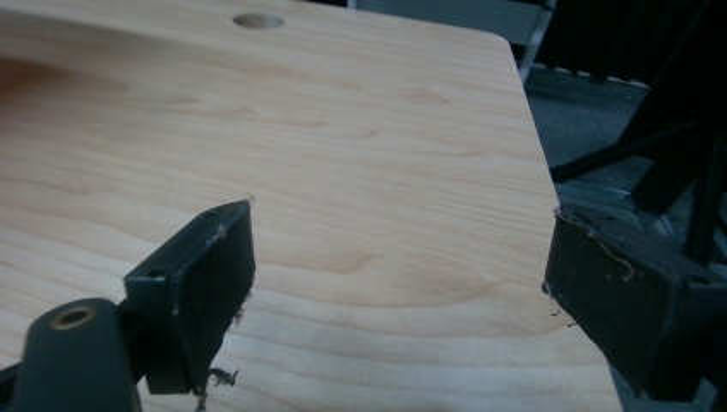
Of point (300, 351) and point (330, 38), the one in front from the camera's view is point (300, 351).
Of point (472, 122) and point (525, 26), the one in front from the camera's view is point (472, 122).
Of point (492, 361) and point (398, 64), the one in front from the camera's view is point (492, 361).
